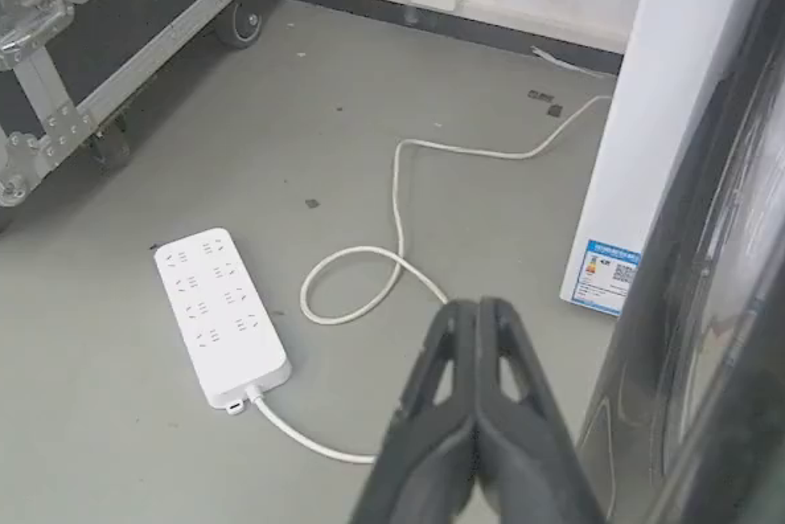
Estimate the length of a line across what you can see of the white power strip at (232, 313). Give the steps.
True size ≈ 9.3 cm
Endpoints: (183, 336), (261, 301)
Apparent size = √((261 − 183)² + (336 − 301)²) = 85 px
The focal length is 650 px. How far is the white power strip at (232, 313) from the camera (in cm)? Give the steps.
Distance from the camera = focal length × true size ÷ apparent size = 650 × 9.3 ÷ 85 = 71.1 cm
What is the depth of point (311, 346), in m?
0.76
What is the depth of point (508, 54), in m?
1.16
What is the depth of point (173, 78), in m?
1.08
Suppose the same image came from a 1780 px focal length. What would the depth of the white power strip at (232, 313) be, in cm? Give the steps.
Distance from the camera = focal length × true size ÷ apparent size = 1780 × 9.3 ÷ 85 = 194.8 cm
